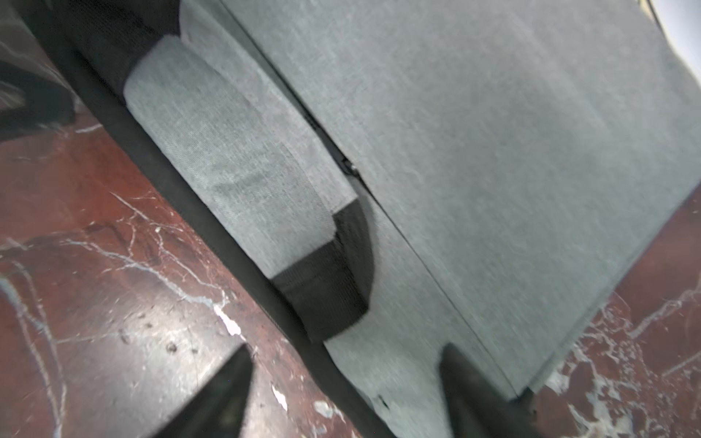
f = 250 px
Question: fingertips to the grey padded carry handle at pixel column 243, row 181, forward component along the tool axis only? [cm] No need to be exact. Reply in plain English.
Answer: 5 centimetres.

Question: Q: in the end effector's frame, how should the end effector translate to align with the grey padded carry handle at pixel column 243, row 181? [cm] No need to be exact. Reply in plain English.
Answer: That's 5 centimetres left and 5 centimetres up.

